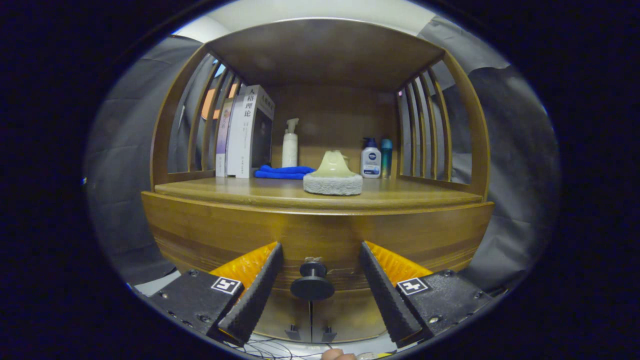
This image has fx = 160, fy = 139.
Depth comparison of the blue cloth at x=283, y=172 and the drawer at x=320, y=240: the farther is the blue cloth.
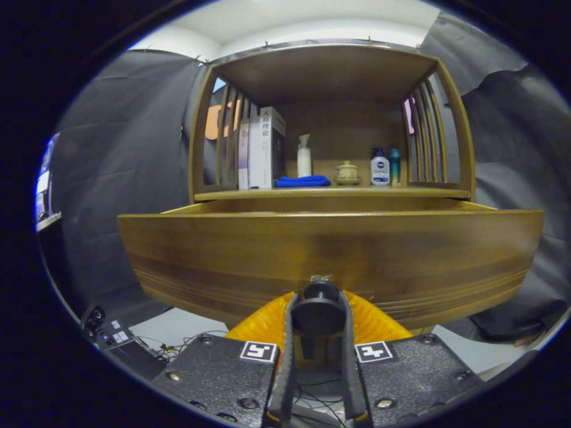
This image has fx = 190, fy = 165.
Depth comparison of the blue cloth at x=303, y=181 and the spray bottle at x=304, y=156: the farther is the spray bottle.
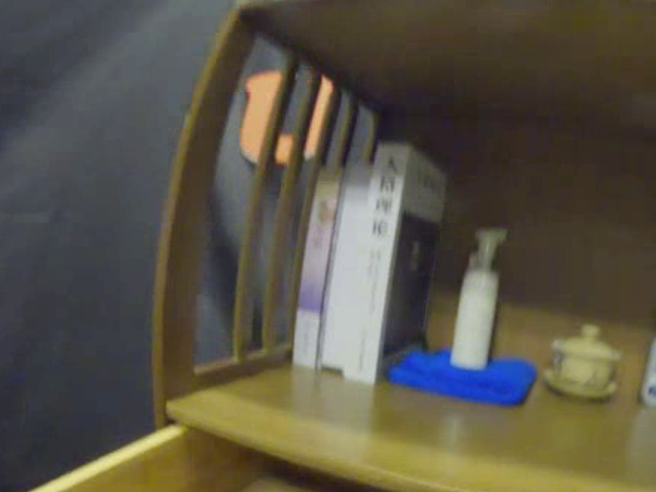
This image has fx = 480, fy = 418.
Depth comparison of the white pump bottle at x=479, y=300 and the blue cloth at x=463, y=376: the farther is the white pump bottle.
